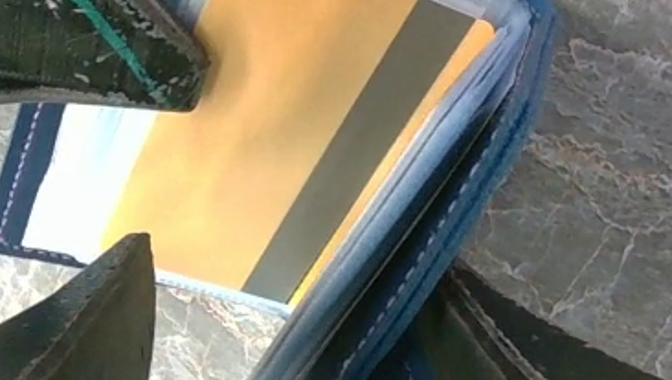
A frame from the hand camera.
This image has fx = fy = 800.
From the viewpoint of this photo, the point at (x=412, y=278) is 13.3 cm away.
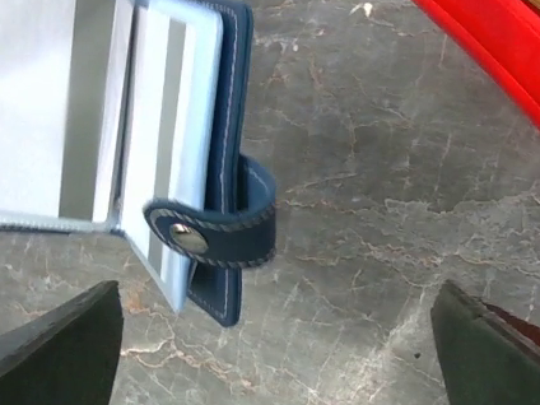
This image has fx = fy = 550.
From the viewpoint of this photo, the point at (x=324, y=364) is 23.5 cm away.
